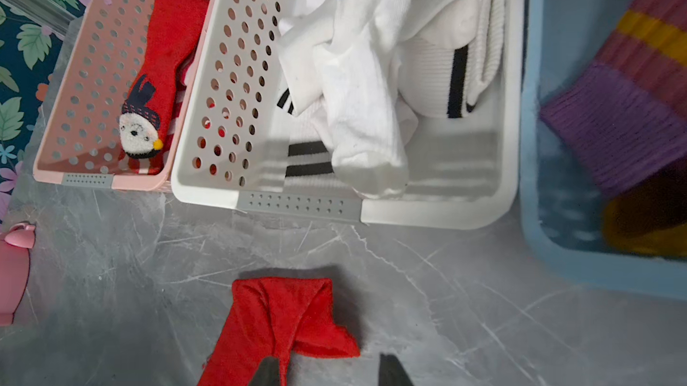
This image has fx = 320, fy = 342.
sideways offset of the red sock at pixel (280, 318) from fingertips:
Left by 0.03 meters.
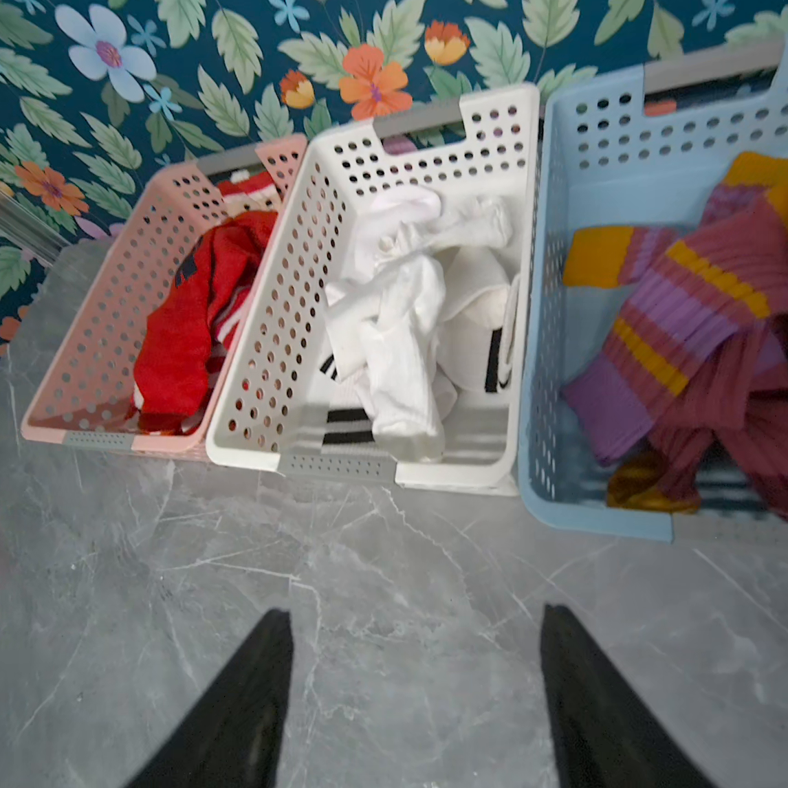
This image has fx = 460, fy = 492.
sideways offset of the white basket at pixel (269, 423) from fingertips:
Left by 0.11 meters.
